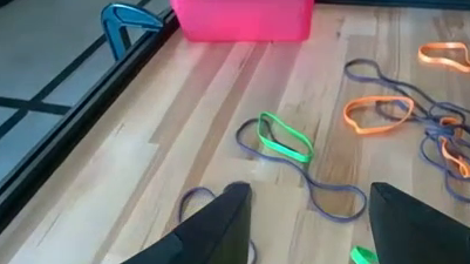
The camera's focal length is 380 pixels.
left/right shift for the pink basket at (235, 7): Left 7 cm.
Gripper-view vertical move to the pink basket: Up.
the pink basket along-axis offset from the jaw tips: 39 cm.
